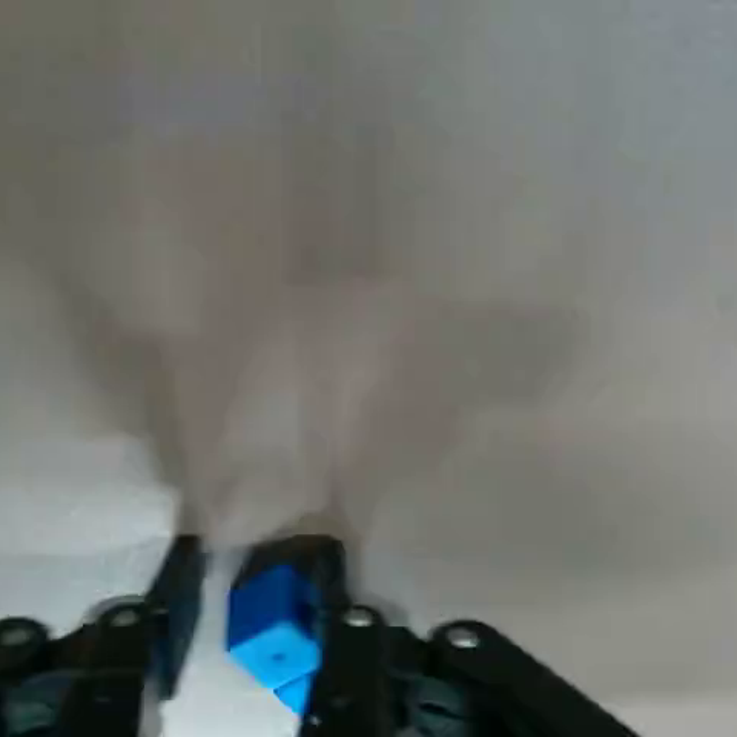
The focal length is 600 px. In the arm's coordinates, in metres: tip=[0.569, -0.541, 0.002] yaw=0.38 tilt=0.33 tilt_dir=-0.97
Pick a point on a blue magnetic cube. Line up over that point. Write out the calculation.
Blue magnetic cube: at (274, 622)
Where the gripper would land: (262, 570)
Gap right in the picture ≈ 0.002 m
Gap up in the picture ≈ 0.005 m, ignoring height (the point only appears below the landing spot because of the viewpoint)
Picture right, in the arm's axes = (cos(yaw), sin(yaw)) = (cos(0.38), sin(0.38)) = (0.929, 0.371)
Picture up, in the arm's axes = (-sin(yaw), cos(yaw)) = (-0.371, 0.929)
Move = gap right * picture right + gap up * picture up = 0.002 * (0.929, 0.371) + 0.005 * (-0.371, 0.929) = (0.000, 0.005) m
New position = tip + move = (0.569, -0.541) + (0.000, 0.005) = (0.569, -0.536) m
Distance to move = sqrt(0.000^2 + 0.005^2) = 0.005 m
Already lined up (within 0.02 m)? 0.005 < 0.02, so yes
